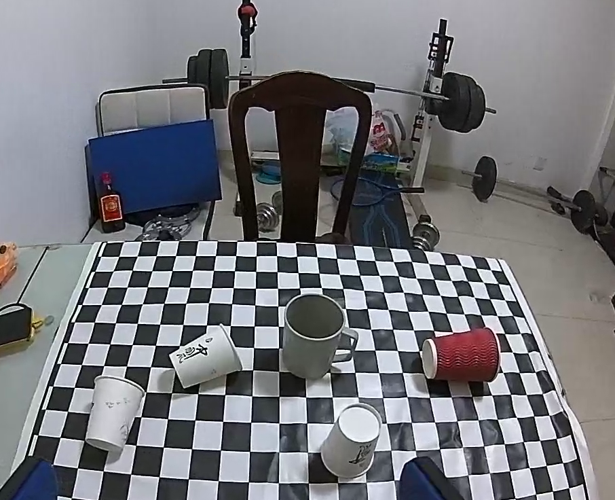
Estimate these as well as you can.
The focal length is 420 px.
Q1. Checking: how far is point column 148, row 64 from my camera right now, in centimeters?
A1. ~190.0 cm.

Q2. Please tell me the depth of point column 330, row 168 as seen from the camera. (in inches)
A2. ~89.8 in.

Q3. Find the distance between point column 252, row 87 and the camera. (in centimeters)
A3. ~111.9 cm.

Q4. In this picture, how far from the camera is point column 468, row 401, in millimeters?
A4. ~586 mm.

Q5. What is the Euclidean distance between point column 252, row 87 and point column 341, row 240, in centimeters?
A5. ~56.8 cm.

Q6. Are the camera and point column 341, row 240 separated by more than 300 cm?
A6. Nope.

